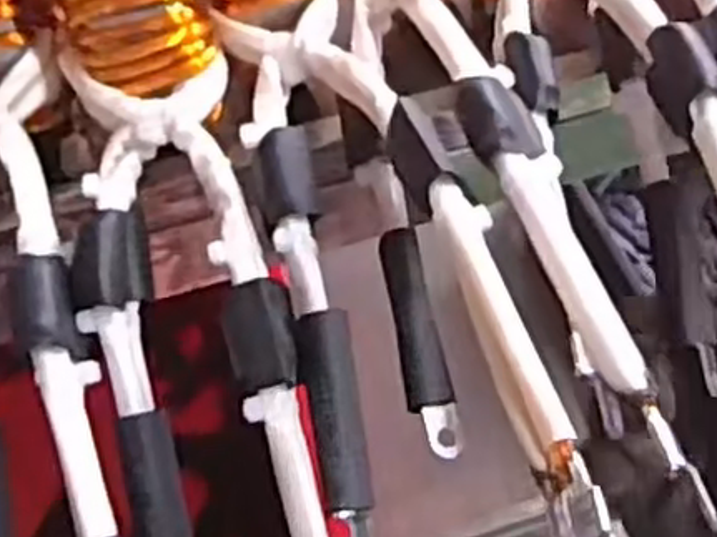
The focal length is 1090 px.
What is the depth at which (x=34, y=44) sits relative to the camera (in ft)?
1.217

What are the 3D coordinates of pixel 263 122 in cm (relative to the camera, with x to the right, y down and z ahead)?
(-3.0, -4.7, 35.6)

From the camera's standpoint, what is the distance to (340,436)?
0.320m

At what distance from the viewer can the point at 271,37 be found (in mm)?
372

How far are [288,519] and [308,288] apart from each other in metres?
0.069

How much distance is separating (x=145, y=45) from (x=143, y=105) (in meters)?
0.021

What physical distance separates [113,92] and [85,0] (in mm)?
30

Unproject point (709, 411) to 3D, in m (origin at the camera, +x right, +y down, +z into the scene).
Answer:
(0.118, 0.048, 0.355)

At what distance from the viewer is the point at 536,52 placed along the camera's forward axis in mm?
358

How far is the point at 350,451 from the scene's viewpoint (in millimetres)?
319

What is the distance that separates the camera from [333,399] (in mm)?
322

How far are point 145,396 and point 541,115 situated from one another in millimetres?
153

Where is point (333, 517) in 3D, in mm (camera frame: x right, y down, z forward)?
(-7, 71, 311)

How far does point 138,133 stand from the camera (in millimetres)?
349

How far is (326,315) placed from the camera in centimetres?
33.0

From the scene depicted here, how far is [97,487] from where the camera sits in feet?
1.040

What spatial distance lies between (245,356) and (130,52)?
4.44 inches
